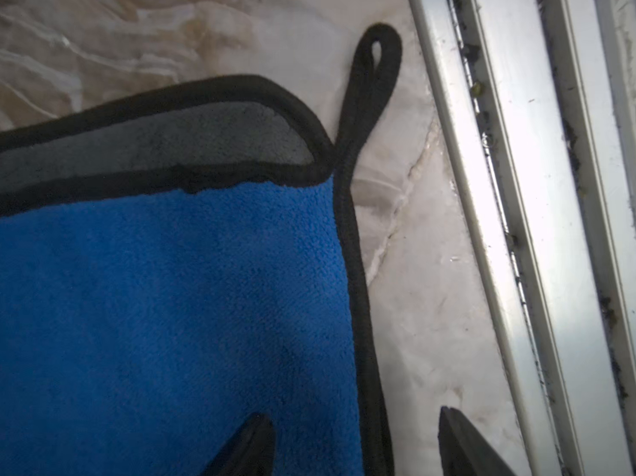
Tell me the along-axis distance from the gripper's tips to the blue cloth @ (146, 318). Report lengths in mm.
=> 34 millimeters
Identify whether the blue cloth is left or right of the gripper in the image.
=> left
